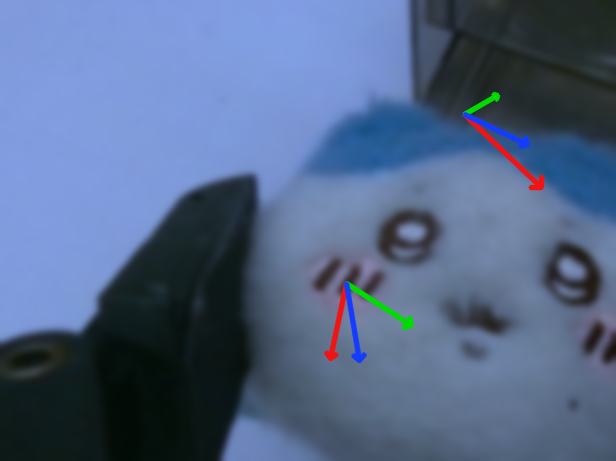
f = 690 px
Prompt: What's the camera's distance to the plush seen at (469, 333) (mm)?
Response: 71

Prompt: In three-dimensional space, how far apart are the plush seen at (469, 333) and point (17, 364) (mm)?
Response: 44

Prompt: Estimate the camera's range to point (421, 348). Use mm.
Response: 72

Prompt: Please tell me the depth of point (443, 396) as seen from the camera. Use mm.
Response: 71

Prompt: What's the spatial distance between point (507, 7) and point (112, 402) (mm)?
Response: 117

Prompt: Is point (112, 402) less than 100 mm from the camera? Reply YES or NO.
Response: YES

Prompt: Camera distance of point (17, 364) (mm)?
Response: 68

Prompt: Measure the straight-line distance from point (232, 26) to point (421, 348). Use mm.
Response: 220

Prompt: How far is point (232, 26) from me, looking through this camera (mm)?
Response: 268

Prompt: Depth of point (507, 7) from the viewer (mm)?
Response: 144

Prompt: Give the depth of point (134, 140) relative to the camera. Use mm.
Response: 250

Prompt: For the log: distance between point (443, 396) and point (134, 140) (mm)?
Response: 201

